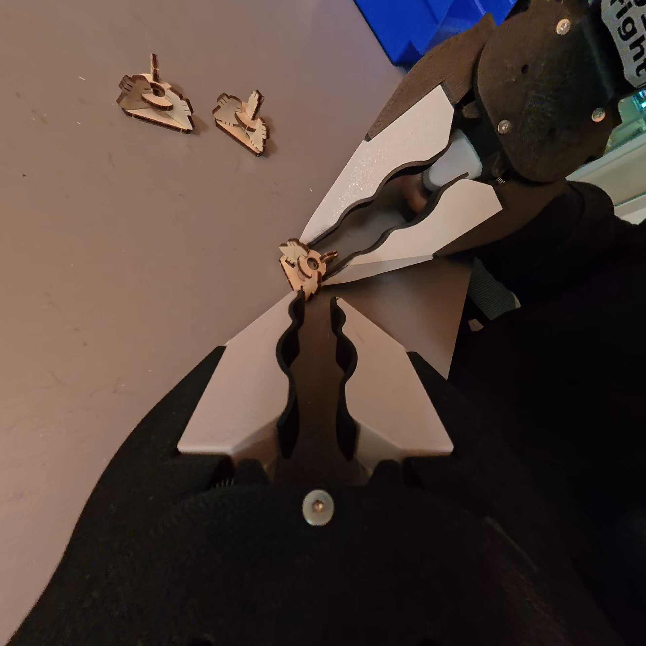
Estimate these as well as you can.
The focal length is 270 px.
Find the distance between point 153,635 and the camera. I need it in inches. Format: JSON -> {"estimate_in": 1.5}
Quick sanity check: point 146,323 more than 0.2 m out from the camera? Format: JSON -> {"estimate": false}
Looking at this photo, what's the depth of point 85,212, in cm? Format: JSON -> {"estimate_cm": 11.3}
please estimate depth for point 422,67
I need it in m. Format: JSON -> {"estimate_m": 0.124}
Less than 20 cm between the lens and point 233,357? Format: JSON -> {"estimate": true}
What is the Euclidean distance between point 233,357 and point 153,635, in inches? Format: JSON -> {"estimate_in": 2.5}
